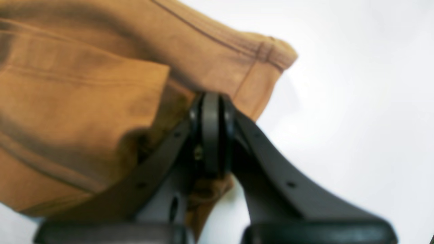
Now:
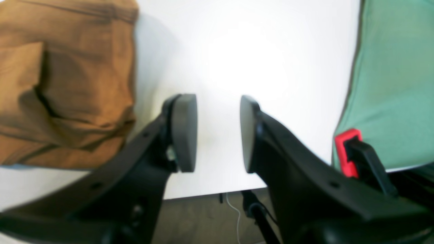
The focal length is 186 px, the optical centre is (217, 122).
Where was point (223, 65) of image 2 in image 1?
[352, 158]
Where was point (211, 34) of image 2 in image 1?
[348, 116]
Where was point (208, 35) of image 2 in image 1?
[345, 115]
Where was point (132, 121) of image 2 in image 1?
[220, 201]
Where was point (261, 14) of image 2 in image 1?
[410, 111]
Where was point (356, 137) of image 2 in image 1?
out of view
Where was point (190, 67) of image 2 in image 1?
[312, 148]
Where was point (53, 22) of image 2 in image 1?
[185, 44]
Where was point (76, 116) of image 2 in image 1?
hidden
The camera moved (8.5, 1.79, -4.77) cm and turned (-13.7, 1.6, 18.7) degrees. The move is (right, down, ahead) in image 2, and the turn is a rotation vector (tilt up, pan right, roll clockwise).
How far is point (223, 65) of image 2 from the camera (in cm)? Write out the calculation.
Match in image 1: (352, 158)
Lens distortion: small
Without the rotation = (352, 158) rotated by (13.7, -1.6, -18.7) degrees = (343, 70)
Disparity in x = 343 - 223 = 120 px
Pixels from centre = 343 - 217 = 126 px
Depth = (focal length × move right - pixels from centre × move ahead) / disparity = (186 × 8.5 - 126 × (-4.77)) / 120 = (1581 - (-601.02)) / 120 = 2182.02 / 120 = 18.2 cm
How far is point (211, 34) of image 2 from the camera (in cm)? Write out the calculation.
Match in image 1: (348, 116)
Lens distortion: small
Without the rotation = (348, 116) rotated by (13.7, -1.6, -18.7) degrees = (332, 28)
Disparity in x = 332 - 211 = 121 px
Pixels from centre = 332 - 217 = 115 px
Depth = (focal length × move right - pixels from centre × move ahead) / disparity = (186 × 8.5 - 115 × (-4.77)) / 121 = (1581 - (-548.55)) / 121 = 2129.55 / 121 = 17.6 cm
